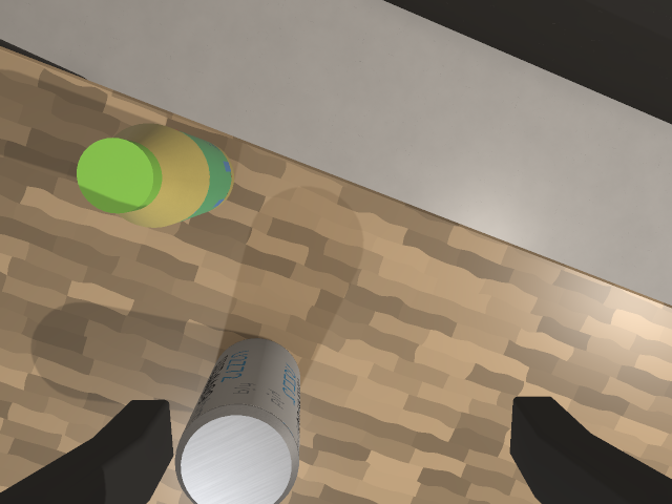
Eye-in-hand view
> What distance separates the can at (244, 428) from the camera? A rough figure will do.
I'd say 11 inches.
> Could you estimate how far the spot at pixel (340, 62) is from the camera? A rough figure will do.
38 inches from the camera.
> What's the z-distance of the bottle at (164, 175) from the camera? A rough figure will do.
9 inches or so.
